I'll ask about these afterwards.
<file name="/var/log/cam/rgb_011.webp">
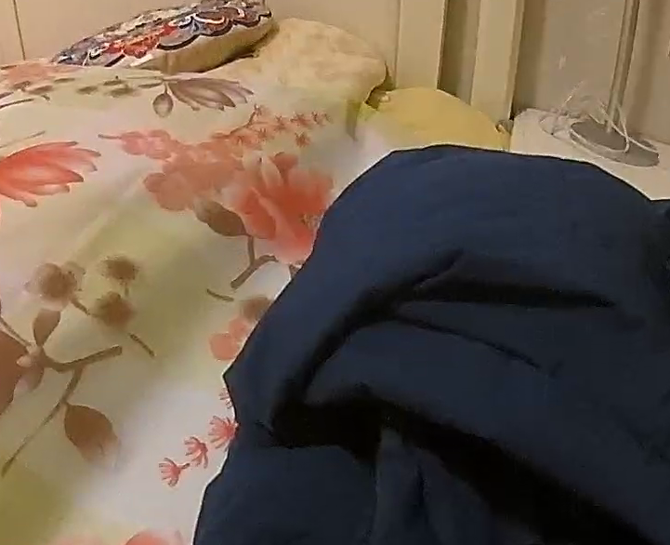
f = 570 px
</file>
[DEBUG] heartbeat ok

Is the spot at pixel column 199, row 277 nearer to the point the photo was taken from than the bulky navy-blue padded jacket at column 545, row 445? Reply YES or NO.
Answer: NO
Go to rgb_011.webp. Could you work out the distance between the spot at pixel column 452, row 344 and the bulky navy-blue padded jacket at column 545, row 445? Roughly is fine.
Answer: Around 29 mm
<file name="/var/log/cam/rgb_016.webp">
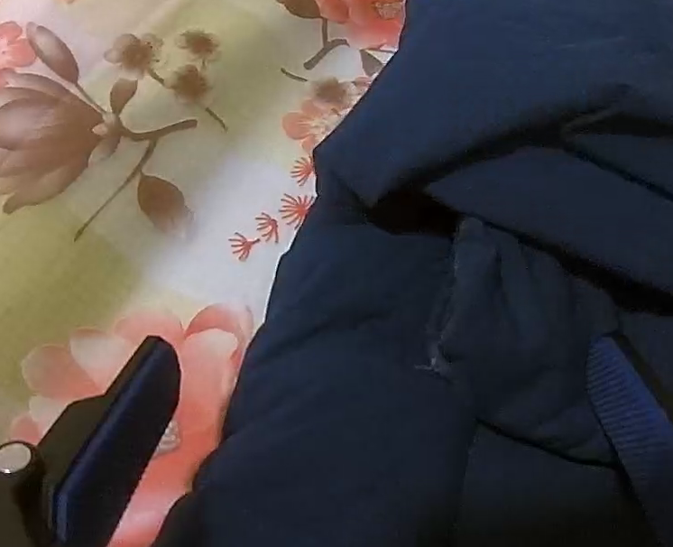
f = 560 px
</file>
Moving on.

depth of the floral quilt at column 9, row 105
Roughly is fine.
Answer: Around 154 mm
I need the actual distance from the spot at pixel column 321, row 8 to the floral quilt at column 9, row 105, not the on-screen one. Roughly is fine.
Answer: Around 141 mm
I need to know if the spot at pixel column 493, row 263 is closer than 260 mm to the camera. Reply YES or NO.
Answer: YES
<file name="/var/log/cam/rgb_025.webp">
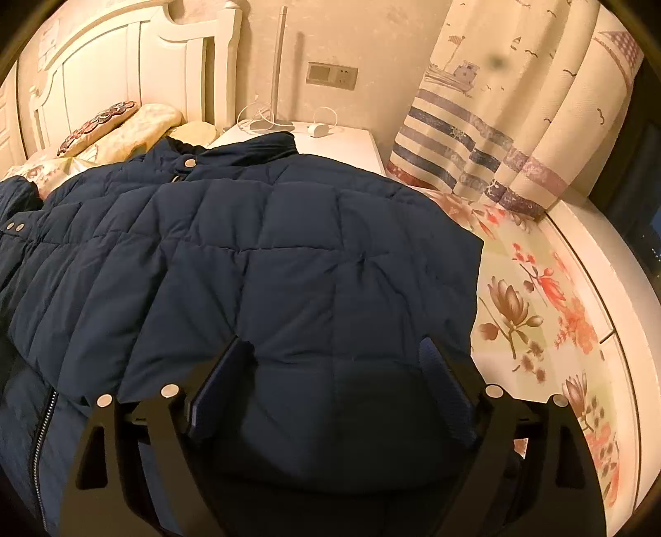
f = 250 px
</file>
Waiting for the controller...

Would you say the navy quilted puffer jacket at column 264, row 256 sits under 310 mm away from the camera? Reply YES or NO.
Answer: YES
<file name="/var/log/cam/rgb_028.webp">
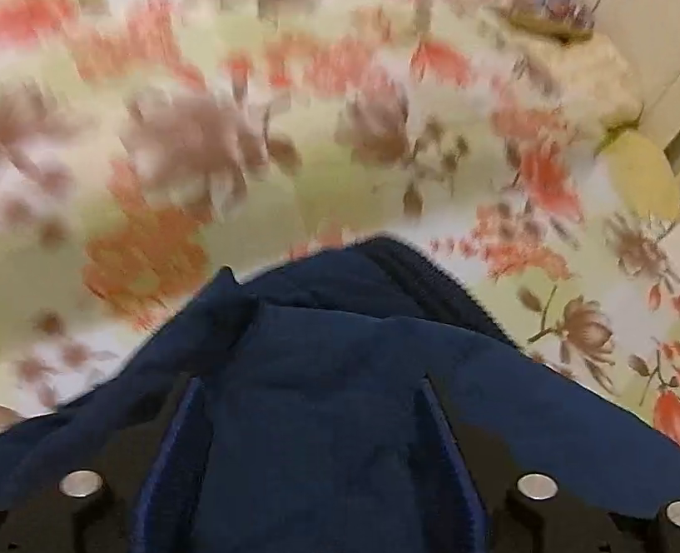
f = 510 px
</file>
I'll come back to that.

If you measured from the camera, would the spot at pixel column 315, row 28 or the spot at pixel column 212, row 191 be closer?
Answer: The spot at pixel column 212, row 191
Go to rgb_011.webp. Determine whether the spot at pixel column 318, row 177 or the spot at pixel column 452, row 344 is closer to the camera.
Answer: The spot at pixel column 452, row 344
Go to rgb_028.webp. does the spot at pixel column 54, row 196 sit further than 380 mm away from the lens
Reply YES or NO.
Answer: NO
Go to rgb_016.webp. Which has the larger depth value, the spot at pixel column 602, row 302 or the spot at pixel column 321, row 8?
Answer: The spot at pixel column 321, row 8
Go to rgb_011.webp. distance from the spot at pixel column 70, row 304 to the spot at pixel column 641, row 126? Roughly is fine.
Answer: Around 1006 mm
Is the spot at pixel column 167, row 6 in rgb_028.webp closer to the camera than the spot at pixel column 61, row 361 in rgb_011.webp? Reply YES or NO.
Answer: NO
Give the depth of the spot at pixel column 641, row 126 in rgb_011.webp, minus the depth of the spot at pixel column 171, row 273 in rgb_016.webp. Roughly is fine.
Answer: 743 mm
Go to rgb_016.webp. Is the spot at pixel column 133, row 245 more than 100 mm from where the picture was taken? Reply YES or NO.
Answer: YES
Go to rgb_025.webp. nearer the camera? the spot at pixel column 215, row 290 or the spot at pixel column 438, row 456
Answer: The spot at pixel column 438, row 456
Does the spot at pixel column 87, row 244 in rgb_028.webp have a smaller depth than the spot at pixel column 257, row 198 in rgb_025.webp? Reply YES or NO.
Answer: NO
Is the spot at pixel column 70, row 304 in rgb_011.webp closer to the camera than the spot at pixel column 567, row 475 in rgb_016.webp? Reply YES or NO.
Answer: NO
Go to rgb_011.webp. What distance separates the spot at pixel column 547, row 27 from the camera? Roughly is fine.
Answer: Around 881 mm
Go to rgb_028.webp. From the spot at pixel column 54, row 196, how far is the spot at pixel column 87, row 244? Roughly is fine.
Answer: Around 29 mm
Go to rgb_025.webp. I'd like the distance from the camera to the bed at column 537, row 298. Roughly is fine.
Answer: Around 202 mm
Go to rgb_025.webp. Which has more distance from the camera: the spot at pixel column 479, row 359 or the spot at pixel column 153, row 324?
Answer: The spot at pixel column 479, row 359
